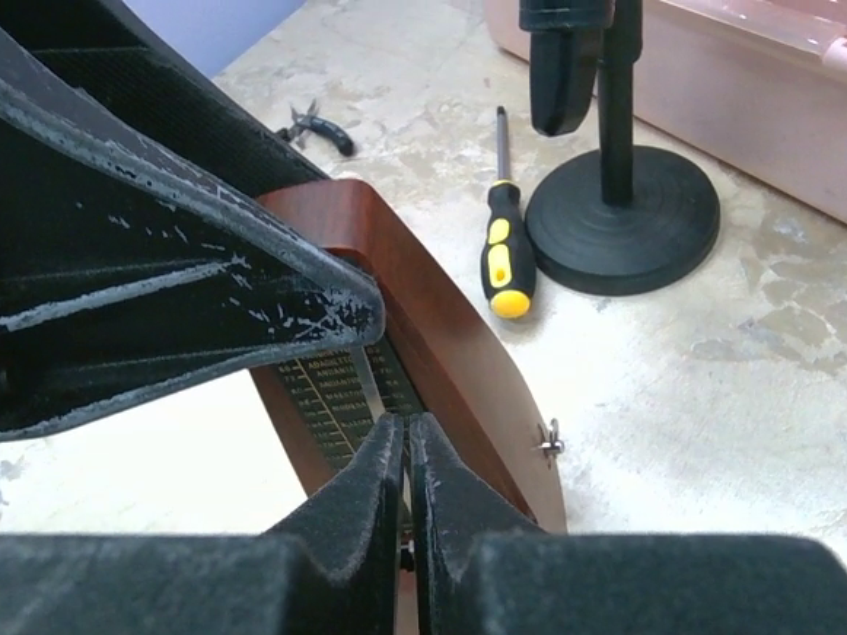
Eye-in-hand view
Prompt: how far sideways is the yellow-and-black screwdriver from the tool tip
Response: Right 0.054 m.

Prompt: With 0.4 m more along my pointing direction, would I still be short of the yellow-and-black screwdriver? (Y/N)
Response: N.

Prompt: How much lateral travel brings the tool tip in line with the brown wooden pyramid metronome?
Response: Right 0.010 m.

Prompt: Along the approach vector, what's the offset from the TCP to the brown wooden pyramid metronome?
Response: ~0.021 m.

